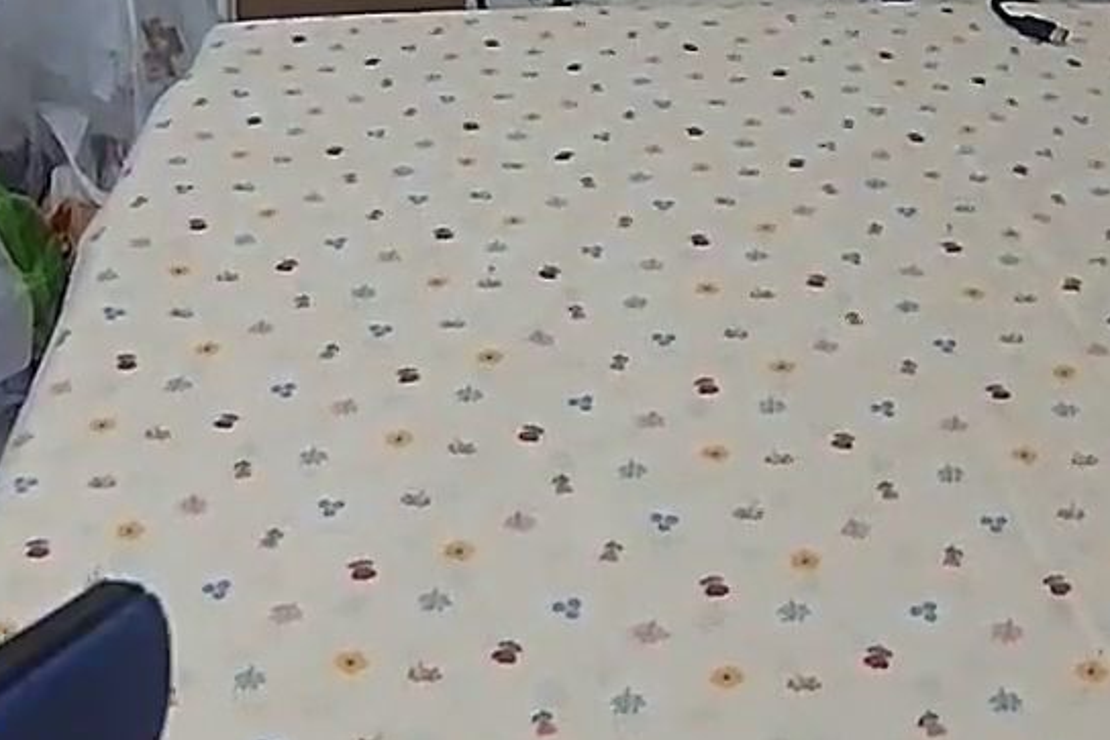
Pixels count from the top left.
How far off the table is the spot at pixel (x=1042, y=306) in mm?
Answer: 0mm
